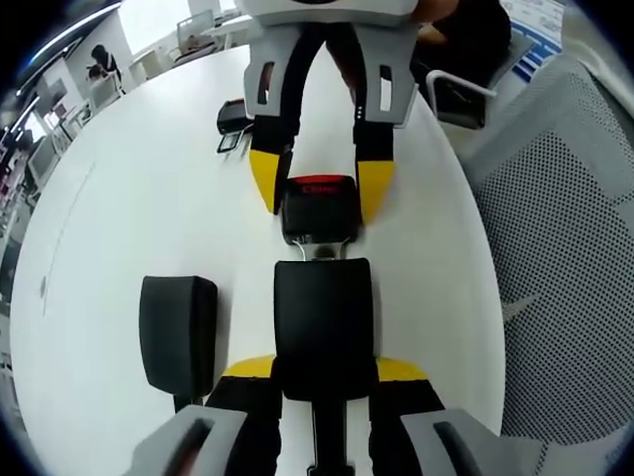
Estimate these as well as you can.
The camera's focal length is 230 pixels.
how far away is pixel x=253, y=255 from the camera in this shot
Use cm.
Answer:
15.3
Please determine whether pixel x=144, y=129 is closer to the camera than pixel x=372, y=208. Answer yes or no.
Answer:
No.
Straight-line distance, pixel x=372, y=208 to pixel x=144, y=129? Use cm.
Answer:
37.0
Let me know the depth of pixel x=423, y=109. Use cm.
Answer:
23.7
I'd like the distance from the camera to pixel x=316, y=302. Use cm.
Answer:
10.8
